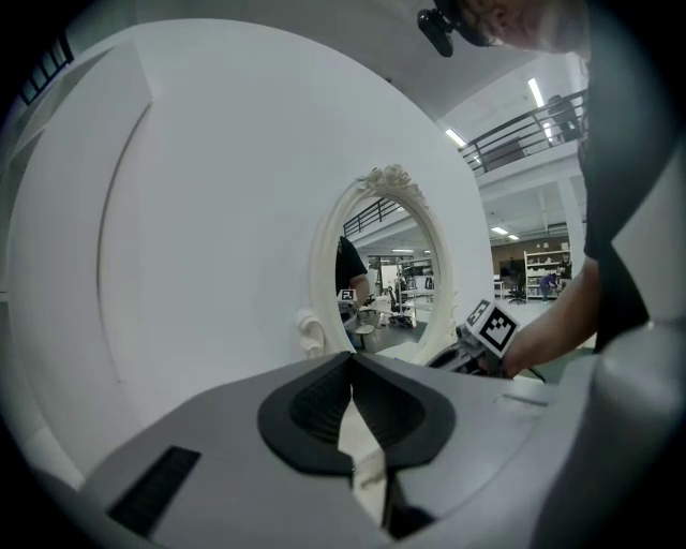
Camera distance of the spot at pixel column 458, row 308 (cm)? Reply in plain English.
Close to 61.9 centimetres.
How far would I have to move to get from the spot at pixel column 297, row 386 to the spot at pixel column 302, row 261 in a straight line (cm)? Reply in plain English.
That's roughly 33.9 centimetres.
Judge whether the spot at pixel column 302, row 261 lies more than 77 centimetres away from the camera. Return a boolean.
False
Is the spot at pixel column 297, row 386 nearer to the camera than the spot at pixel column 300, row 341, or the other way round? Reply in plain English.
The spot at pixel column 297, row 386 sits closer.
